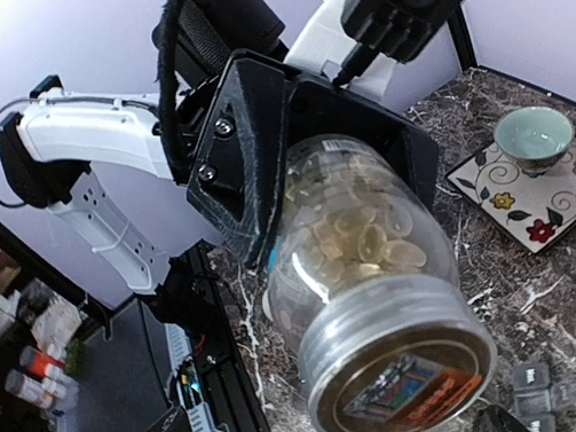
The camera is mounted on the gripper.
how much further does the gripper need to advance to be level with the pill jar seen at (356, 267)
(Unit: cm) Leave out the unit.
0.6
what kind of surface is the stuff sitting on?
a dark marble-patterned surface
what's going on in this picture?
a clear jar full of yellowish, capsule-like pieces is in front of a black gripper, with white robot arm parts, a small green bowl and a floral tile around it.
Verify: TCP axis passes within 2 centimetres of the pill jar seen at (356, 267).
no
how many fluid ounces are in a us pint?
16 fluid ounces
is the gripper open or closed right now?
partly open, around a jar
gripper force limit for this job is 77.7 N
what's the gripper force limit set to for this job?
the gripper force limit is 77.7 N.
